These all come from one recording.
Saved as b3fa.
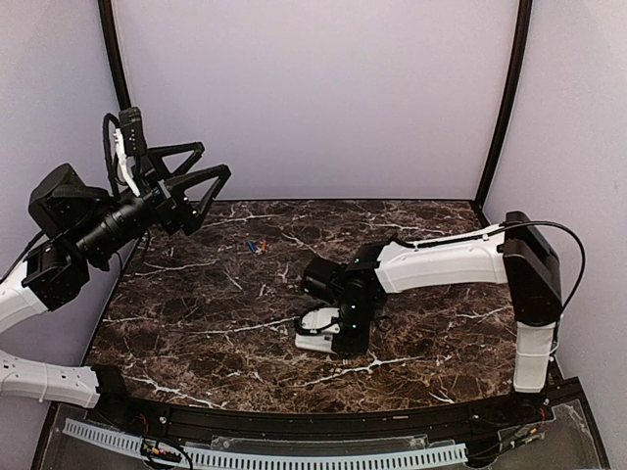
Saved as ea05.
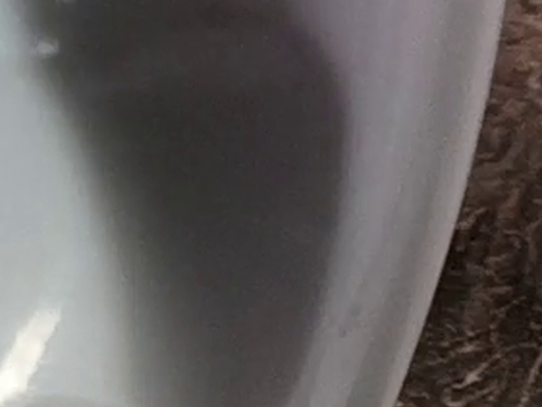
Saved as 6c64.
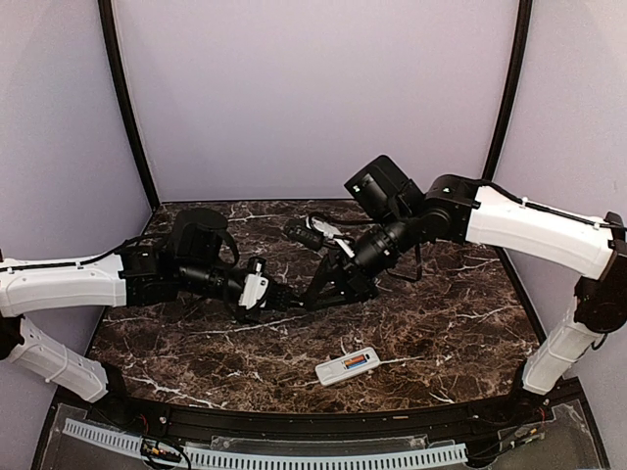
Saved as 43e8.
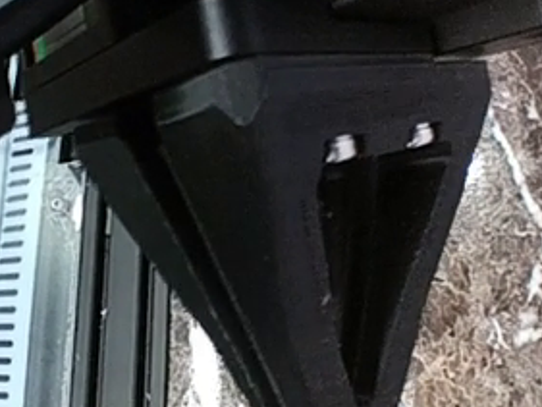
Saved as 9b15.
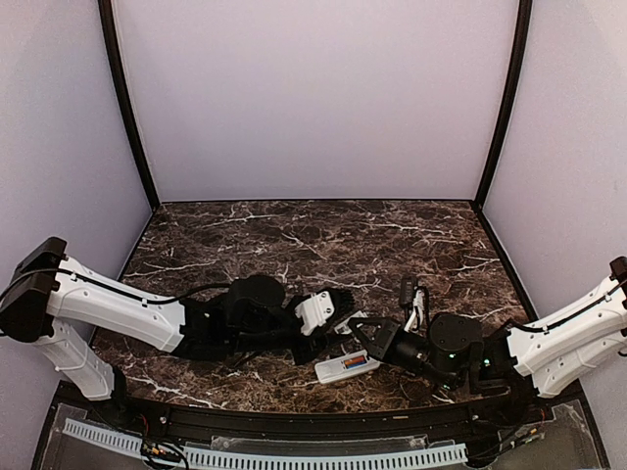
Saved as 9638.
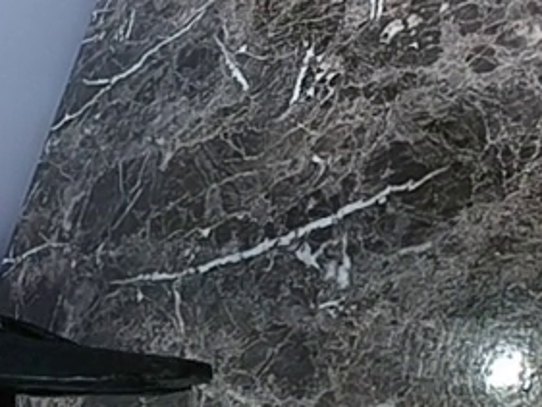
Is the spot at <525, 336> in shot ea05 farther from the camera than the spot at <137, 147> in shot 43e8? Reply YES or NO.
YES.
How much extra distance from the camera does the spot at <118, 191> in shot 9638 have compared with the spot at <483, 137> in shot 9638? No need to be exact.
25 centimetres.
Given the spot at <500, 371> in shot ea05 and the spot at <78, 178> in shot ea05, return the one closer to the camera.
The spot at <78, 178> in shot ea05.
